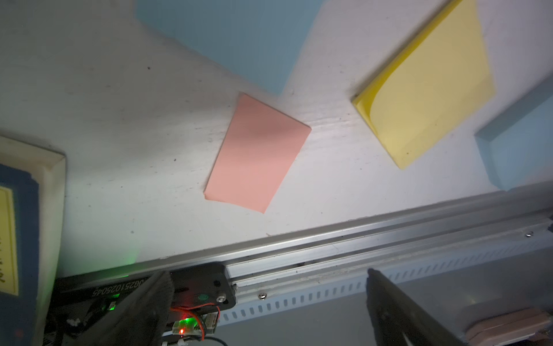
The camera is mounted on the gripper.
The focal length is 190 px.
object width the pink sticky note @ (265,137) (m)	0.051
longest extent of the pink sticky note @ (265,137) (m)	0.076
camera proximity the blue note @ (250,35) vs the pink sticky note @ (265,137)	blue note
